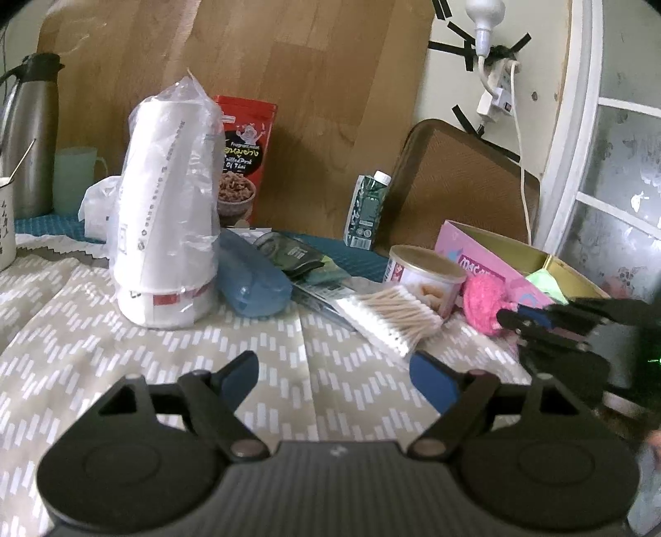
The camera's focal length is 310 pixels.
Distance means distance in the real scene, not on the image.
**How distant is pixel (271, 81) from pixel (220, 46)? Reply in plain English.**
I'd say 11.3 cm.

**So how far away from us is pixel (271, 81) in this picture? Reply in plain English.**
Estimated at 41.1 cm.

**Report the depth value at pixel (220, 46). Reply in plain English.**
Estimated at 35.8 cm.

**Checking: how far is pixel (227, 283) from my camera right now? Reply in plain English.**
The camera is 23.0 cm from pixel (227, 283).

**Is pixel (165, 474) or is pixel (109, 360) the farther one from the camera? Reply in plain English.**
My answer is pixel (109, 360).

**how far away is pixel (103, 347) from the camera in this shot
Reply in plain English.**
Pixel (103, 347) sits about 15.4 cm away.

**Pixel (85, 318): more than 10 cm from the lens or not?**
yes

